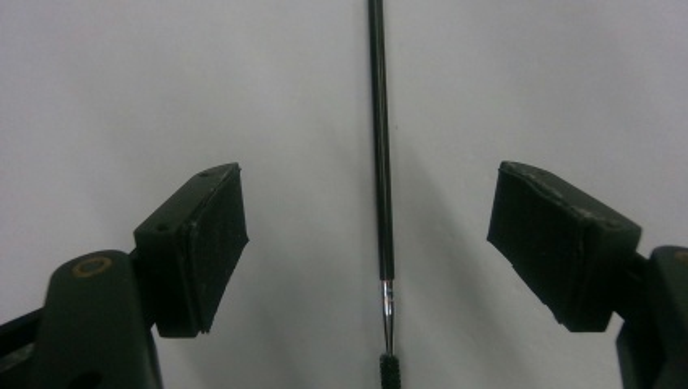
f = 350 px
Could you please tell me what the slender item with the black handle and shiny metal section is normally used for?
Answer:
Brushing or applying something.
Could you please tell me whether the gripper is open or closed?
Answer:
It is open.
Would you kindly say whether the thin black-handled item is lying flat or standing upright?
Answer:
It appears to be lying flat on the pale surface.
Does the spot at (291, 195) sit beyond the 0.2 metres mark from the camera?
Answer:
no
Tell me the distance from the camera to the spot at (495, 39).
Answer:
roughly 0.14 metres
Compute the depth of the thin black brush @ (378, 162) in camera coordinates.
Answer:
roughly 0.14 metres
